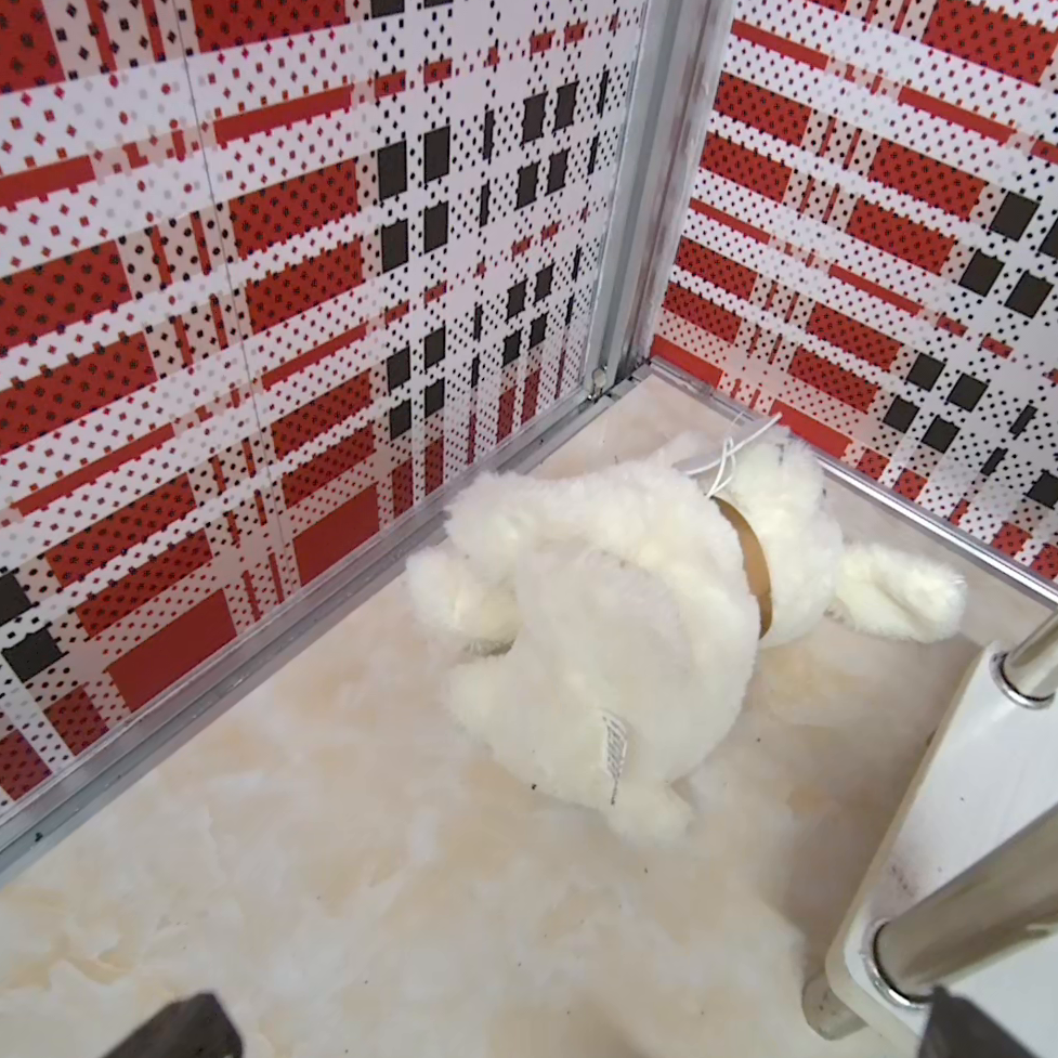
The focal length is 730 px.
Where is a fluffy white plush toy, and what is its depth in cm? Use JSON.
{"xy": [604, 588], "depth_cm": 27.9}
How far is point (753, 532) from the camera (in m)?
0.358
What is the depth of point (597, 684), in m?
0.278
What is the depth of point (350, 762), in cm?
34.8
